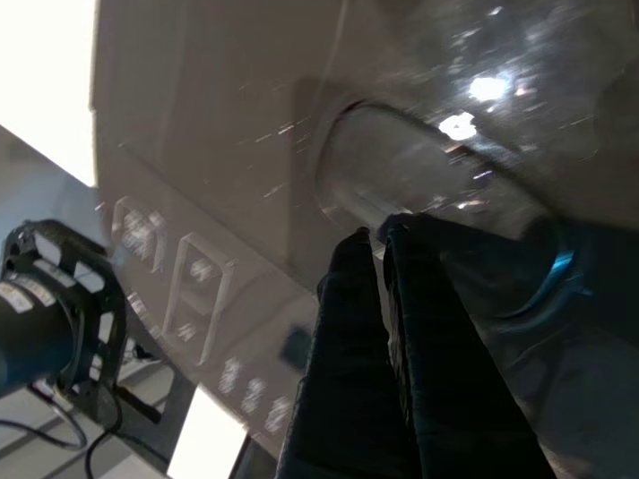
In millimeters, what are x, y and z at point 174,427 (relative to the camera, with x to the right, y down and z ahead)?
(-116, 151, 454)

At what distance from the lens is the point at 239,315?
0.183m

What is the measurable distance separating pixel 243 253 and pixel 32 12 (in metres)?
0.346

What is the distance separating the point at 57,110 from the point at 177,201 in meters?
0.298

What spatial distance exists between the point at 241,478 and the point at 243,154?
34.1 centimetres

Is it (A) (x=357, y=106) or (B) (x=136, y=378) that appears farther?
(B) (x=136, y=378)

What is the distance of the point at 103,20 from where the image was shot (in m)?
0.176

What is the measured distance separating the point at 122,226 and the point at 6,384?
0.291 m

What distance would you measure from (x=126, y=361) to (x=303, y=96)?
1.279ft

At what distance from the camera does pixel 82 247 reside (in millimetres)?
468

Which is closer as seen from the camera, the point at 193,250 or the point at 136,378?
the point at 193,250

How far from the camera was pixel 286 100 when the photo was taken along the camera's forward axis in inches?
6.19

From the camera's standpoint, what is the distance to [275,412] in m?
0.184

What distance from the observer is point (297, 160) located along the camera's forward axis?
6.38 inches

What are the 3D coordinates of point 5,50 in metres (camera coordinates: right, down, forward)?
(-0.235, -0.141, 0.445)

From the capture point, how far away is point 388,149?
5.94 inches

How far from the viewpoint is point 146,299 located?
0.210 metres

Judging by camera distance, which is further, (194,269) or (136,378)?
(136,378)

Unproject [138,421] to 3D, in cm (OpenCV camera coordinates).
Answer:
(-15.1, 15.2, 47.5)

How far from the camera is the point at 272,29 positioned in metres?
0.153

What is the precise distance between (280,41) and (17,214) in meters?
0.622
